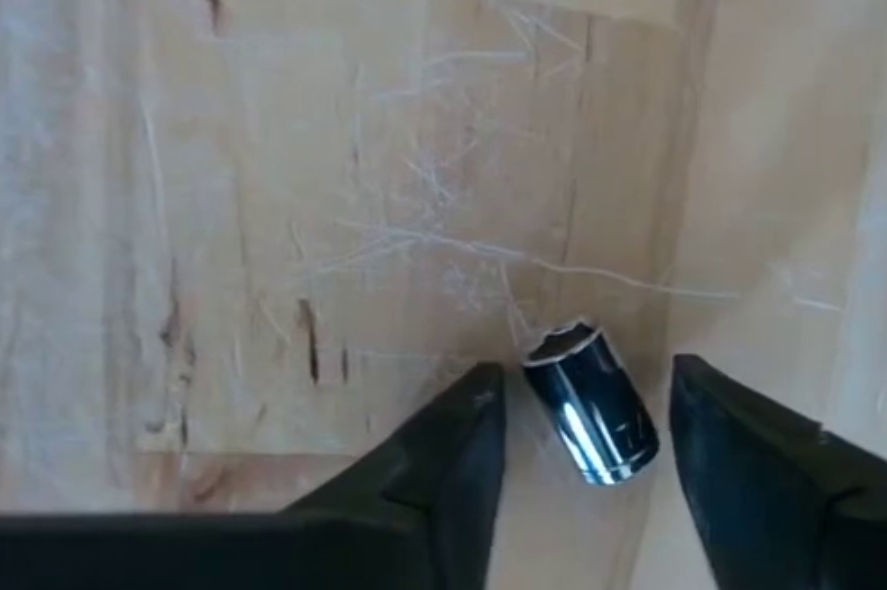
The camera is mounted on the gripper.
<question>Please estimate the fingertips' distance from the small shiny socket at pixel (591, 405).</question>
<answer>About 1.0 cm.</answer>
